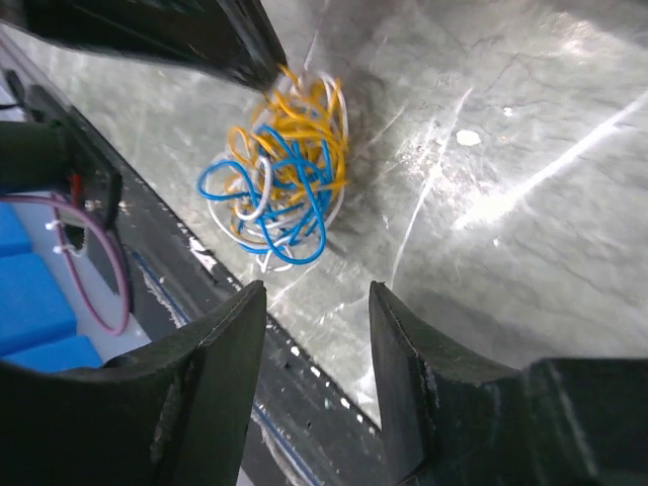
### Depth estimate for the desk @ <506, 152>, please.
Approx. 0.132 metres

### Is the point at <460, 42> nearer the camera than the point at <385, 142>, or is it the reverse?
The point at <460, 42>

### How much more depth does the point at <134, 292> have than the point at <392, 274>?
Approx. 0.163 metres

### How far is the point at <349, 344> from me, looking through this camera?
Approx. 0.192 metres

### What's the 3D distance the desk @ <506, 152> to the point at <296, 262>?
Approx. 0.099 metres

